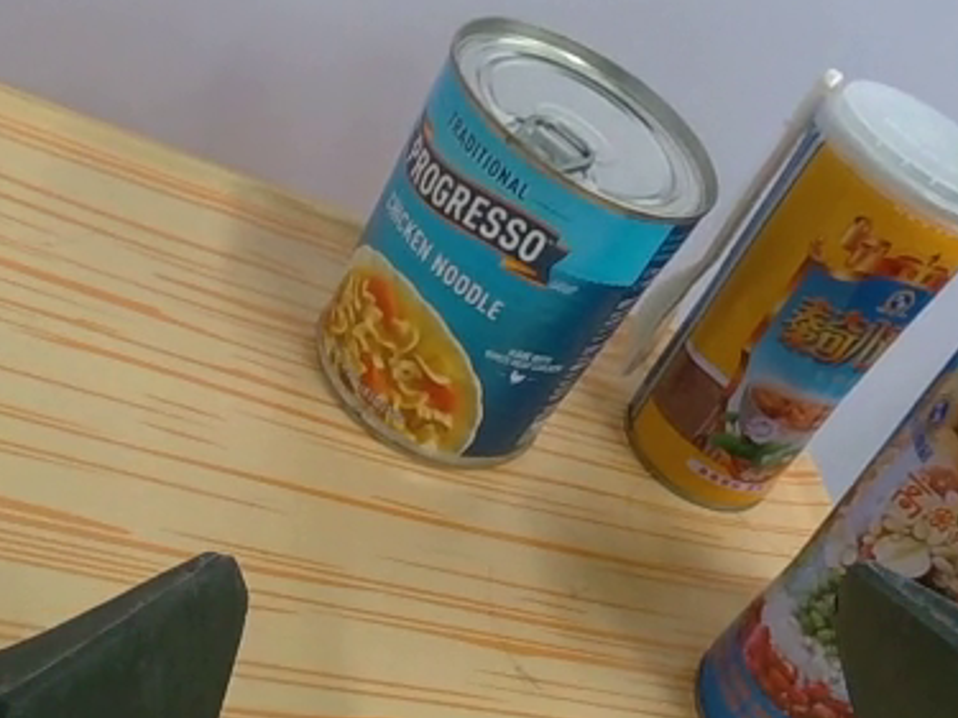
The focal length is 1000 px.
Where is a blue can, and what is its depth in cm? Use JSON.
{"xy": [550, 182], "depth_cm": 24.7}
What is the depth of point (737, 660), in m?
0.283
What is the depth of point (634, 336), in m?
0.387
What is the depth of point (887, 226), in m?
0.289
